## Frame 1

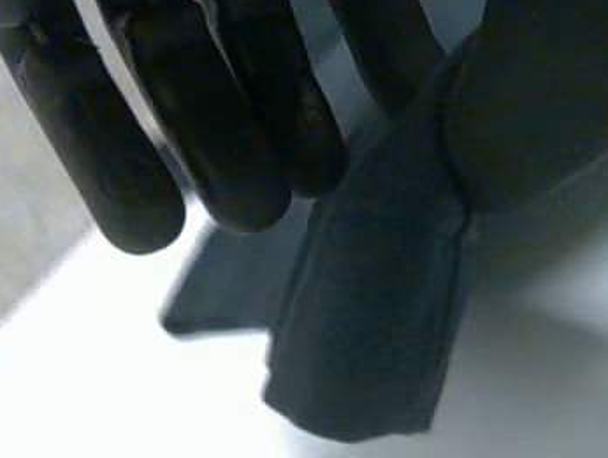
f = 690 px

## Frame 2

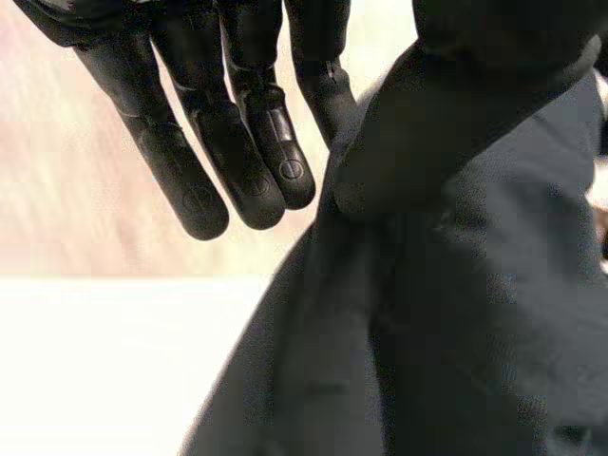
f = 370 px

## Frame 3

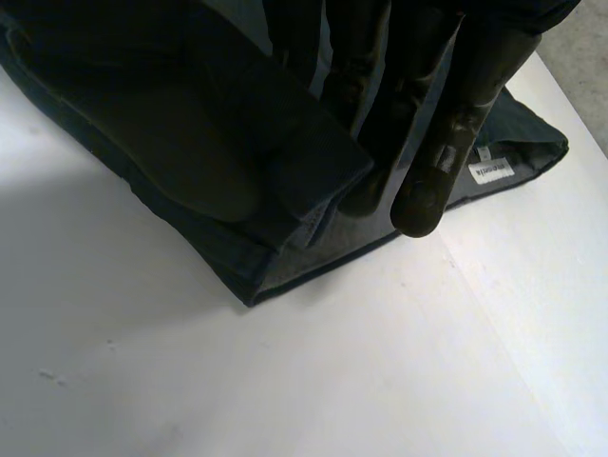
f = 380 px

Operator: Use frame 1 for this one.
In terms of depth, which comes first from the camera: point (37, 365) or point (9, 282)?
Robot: Point (37, 365).
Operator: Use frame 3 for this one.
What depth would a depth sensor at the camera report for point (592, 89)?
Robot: Looks like 576 mm.
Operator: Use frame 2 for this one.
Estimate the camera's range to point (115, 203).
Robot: Approximately 662 mm.
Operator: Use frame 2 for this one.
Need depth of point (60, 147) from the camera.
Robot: It's roughly 594 mm from the lens.
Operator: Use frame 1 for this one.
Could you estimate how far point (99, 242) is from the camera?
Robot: The depth is 575 mm.
